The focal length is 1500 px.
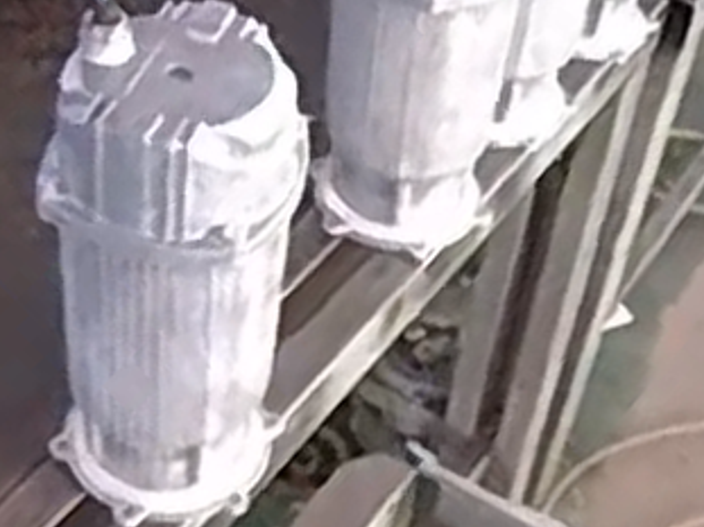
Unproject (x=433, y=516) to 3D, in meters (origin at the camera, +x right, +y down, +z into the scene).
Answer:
(0.053, 0.165, 0.987)

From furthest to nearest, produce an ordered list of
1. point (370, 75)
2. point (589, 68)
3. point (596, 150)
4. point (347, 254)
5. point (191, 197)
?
point (596, 150) → point (589, 68) → point (347, 254) → point (370, 75) → point (191, 197)

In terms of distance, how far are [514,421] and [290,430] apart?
2.642 ft

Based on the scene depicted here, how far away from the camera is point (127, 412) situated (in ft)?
2.835

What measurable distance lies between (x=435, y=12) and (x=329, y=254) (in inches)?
9.41

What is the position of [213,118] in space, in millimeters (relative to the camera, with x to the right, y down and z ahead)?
(-69, -73, 750)

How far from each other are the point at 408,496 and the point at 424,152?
0.806 feet

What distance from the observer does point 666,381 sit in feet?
7.482

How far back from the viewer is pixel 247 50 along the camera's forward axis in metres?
0.787

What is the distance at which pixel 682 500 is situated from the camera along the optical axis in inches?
82.75

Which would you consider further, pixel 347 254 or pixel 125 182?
pixel 347 254

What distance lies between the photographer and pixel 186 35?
0.787 metres

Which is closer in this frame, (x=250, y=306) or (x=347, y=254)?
(x=250, y=306)

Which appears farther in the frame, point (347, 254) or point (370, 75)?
point (347, 254)

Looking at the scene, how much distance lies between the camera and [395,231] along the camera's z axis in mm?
1112

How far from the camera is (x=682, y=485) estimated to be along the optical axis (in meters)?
2.114

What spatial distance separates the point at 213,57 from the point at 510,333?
978mm

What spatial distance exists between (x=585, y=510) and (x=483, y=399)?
1.177ft

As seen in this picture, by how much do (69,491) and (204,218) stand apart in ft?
0.861

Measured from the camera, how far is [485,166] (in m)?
1.190

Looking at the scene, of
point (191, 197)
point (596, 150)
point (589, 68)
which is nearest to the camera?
point (191, 197)

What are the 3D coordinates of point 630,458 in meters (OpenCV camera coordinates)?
(0.390, 0.273, 2.127)

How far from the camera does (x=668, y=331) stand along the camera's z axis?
7.744 ft
